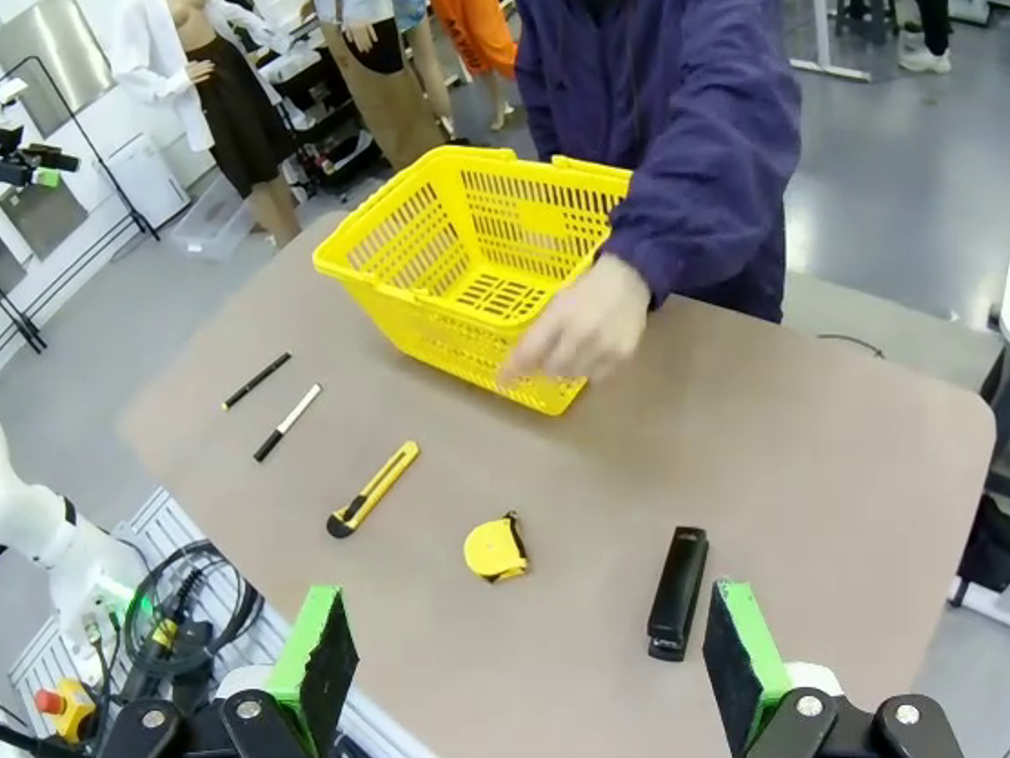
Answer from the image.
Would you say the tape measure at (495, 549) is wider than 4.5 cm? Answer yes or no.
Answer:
Yes.
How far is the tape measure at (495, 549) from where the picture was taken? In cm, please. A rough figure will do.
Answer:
Approx. 63 cm.
